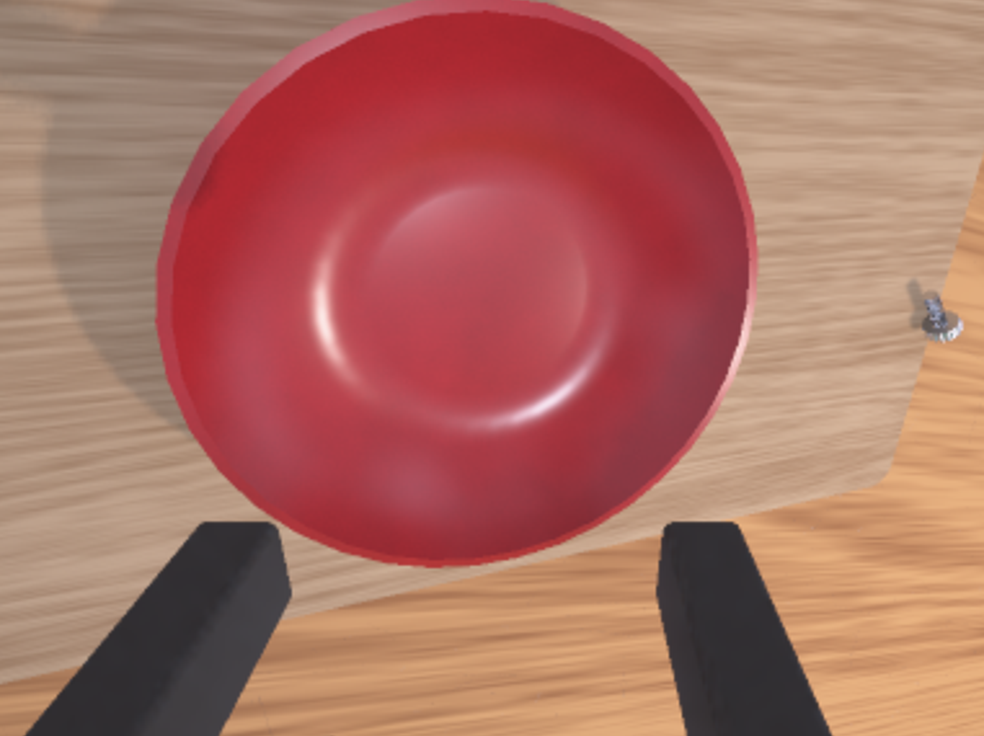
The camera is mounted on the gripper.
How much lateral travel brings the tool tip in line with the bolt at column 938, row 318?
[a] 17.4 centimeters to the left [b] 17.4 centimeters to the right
b
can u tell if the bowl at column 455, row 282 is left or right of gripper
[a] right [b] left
b
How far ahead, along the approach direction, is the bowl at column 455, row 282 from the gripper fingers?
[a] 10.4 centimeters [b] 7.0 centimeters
a
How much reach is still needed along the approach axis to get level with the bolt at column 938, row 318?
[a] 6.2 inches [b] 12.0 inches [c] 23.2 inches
a
